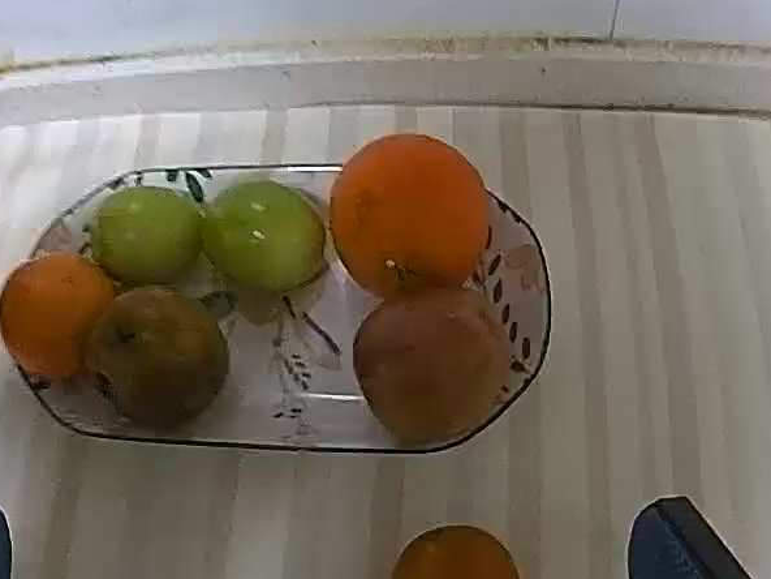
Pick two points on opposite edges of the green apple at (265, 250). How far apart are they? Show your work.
Physical span ≈ 5.3 cm
Edges: (265, 181), (265, 290)
Span in the image = 290 - 181 = 109 px
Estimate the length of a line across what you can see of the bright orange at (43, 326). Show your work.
Physical span ≈ 6.1 cm
Edges: (24, 370), (75, 256)
Span in the image = √((75 - 24)² + (370 - 256)²) = 125 px
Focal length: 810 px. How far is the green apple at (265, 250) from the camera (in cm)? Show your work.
Depth = focal length × physical span / span in the image = 810 × 5.3 / 109 = 39.4 cm
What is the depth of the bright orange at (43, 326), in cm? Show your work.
Depth = focal length × physical span / span in the image = 810 × 6.1 / 125 = 39.5 cm
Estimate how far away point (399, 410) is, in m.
0.327
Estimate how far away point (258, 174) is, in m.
0.435
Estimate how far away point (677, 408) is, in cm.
36.5
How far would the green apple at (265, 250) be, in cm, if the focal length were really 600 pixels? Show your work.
Depth = focal length × physical span / span in the image = 600 × 5.3 / 109 = 29.2 cm
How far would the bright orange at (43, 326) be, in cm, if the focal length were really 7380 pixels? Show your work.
Depth = focal length × physical span / span in the image = 7380 × 6.1 / 125 = 360.1 cm
